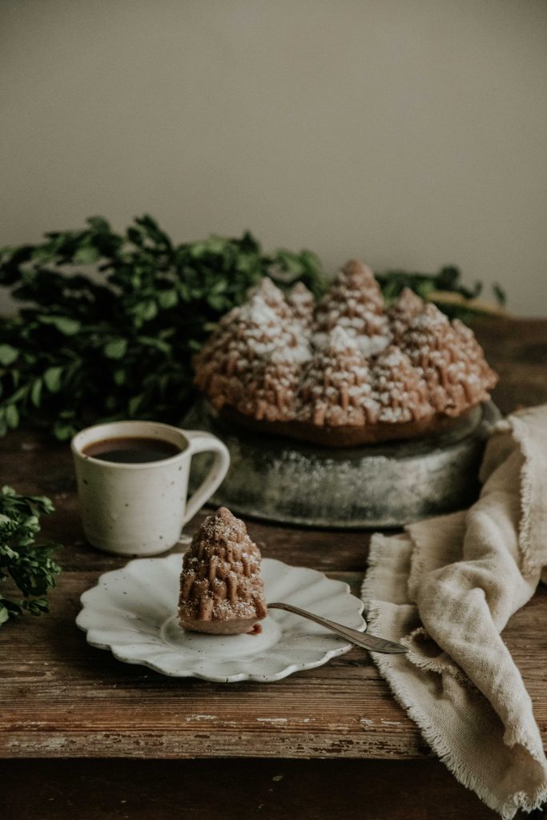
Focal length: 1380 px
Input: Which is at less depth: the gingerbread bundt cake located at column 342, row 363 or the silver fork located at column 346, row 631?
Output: the silver fork
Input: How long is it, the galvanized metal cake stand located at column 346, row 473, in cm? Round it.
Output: 23 centimetres
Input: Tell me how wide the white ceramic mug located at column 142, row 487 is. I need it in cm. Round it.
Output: 10 centimetres
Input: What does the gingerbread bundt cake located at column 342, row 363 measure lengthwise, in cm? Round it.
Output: 24 centimetres
